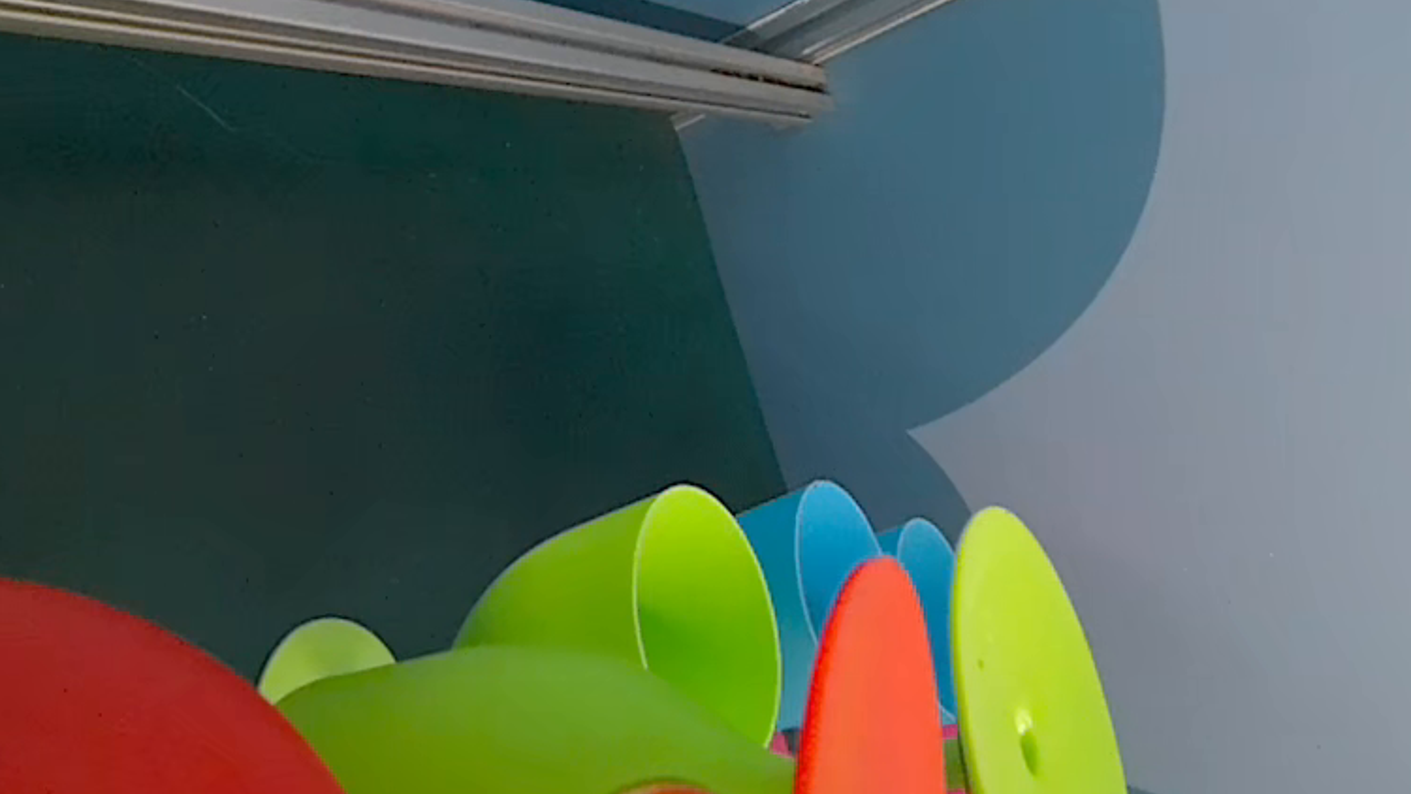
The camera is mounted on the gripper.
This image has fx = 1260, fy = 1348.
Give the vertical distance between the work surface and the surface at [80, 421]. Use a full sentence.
Relative to the work surface, the height of the surface at [80, 421] is 0.0 cm.
